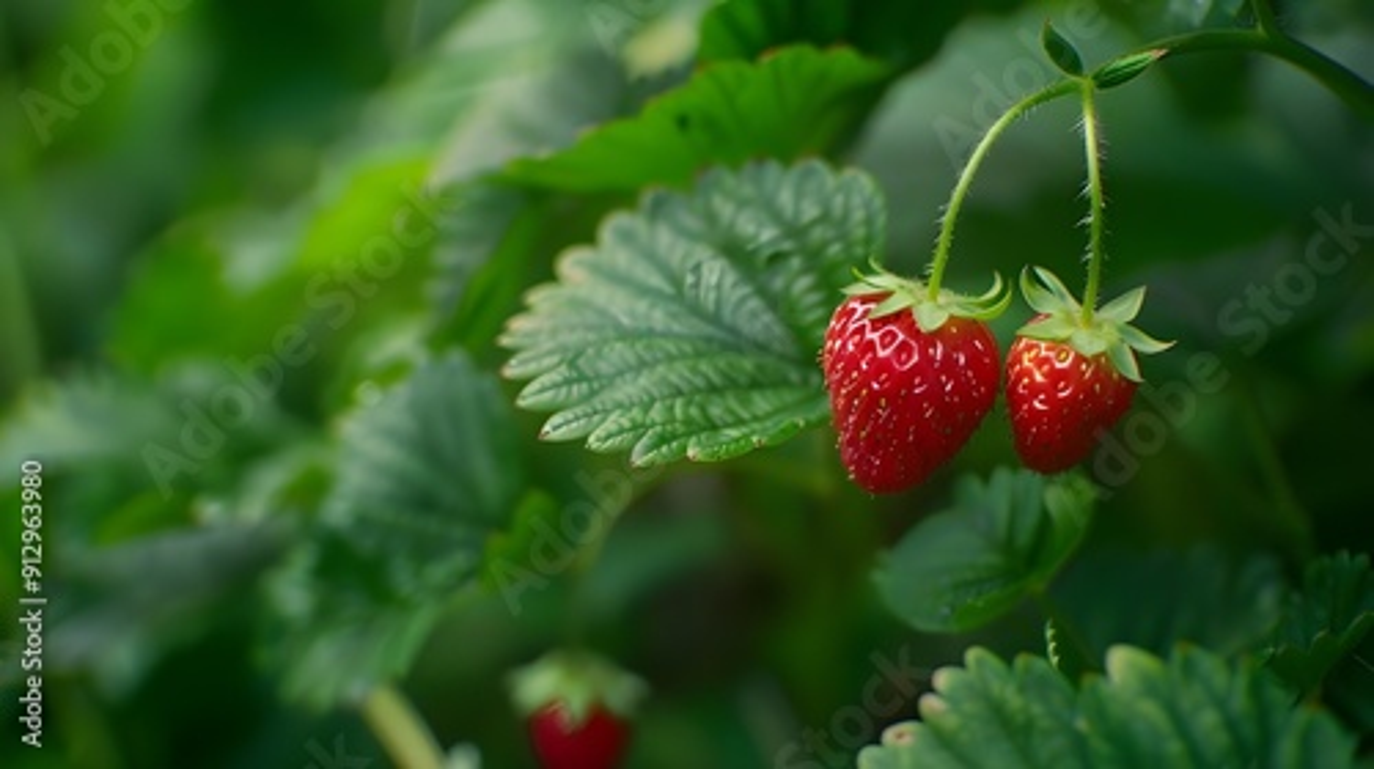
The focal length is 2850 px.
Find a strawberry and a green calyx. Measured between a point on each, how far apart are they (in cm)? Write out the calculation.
Strawberry: at (908, 377), depth ~ 39.2 cm
Green calyx: at (930, 303), depth ~ 39.3 cm
Gap in the image plane ~ 1.1 cm
Depth gap = 39.3 - 39.2 = 0.1 cm
Straight-line distance = sqrt(gap in the image plane**2 + depth gap**2) = sqrt(1.1**2 + 0.1**2) = 1.1 cm
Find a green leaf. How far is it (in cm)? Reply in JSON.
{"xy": [721, 122], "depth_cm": 47.1}
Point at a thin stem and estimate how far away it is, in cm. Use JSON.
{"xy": [1092, 199], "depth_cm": 37.7}
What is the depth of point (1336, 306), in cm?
56.0
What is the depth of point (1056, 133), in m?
0.587
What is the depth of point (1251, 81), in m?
0.578
